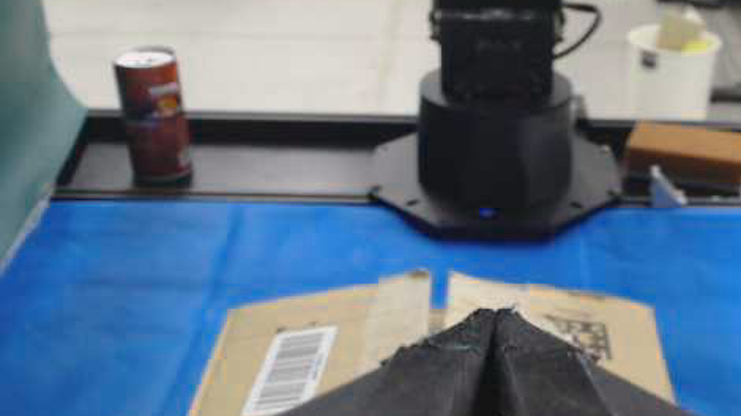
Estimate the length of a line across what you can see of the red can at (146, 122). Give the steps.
True size ≈ 4.9 cm
Edges: (124, 126), (185, 116)
Size in pixels = sqrt((185 - 124)^2 + (126 - 116)^2) = 62 px
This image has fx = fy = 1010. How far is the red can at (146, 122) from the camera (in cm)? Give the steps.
Distance = focal length * true size / size in pixels = 1010 * 4.9 / 62 = 79.8 cm
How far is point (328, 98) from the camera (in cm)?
264.5
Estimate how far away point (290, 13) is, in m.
3.229
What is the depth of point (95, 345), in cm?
64.0
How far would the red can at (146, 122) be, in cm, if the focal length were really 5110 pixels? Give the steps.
Distance = focal length * true size / size in pixels = 5110 * 4.9 / 62 = 403.9 cm
